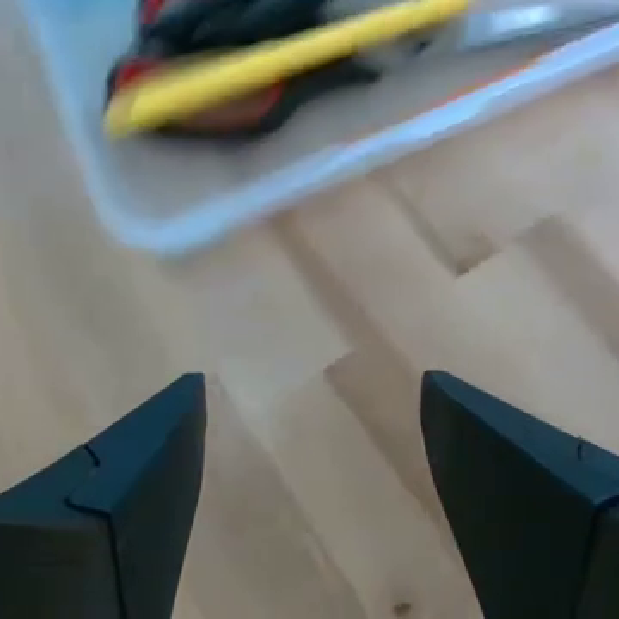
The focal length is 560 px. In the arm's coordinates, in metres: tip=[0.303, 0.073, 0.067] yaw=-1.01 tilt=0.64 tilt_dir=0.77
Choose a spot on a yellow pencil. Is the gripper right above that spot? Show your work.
Yellow pencil: at (275, 62)
Going straight down, the gripper lands at: (343, 427)
Offset right in the image ≈ -0.019 m
Offset up in the image ≈ 0.122 m
Image right, in the arm's axes = (cos(yaw), sin(yaw)) = (cos(-1.01), sin(-1.01)) = (0.532, -0.847)
Image up, in the arm's axes = (-sin(yaw), cos(yaw)) = (0.847, 0.532)
Move = offset right × image right + offset up × image up = -0.019 × (0.532, -0.847) + 0.122 × (0.847, 0.532) = (0.093, 0.081) m
Target = tip + move = (0.303, 0.073) + (0.093, 0.081) = (0.396, 0.154) m
Distance to move = √(0.093² + 0.081²) = 0.123 m
Lined up (within 0.02 m)? 0.123 ≥ 0.02, so no
